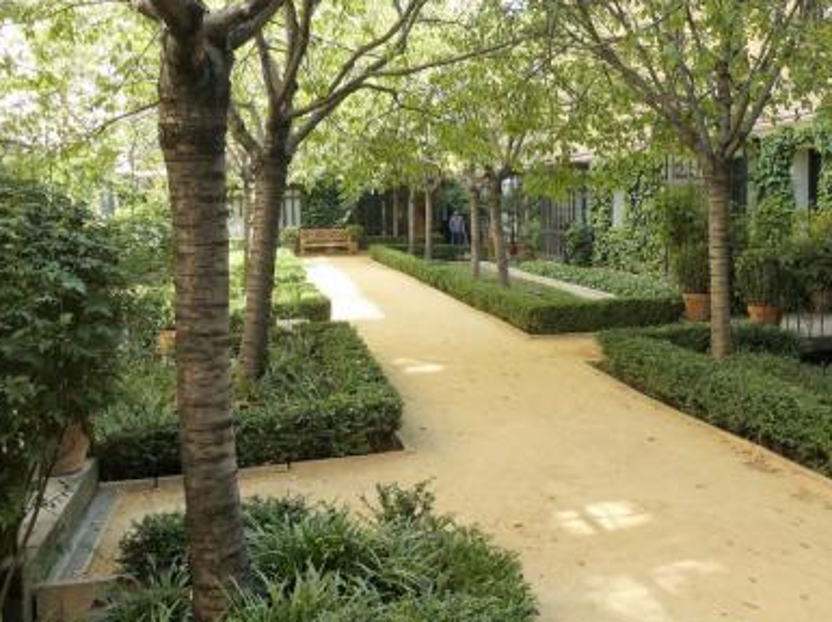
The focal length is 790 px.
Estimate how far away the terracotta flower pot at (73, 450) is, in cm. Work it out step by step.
Edge pixels: (79, 423), (64, 476)
Actual size ≈ 34.6 cm
Size in pixels = √((79 - 64)² + (476 - 423)²) = 55 px
Depth = focal length · actual size / size in pixels = 790 · 34.6 / 55 = 497.0 cm
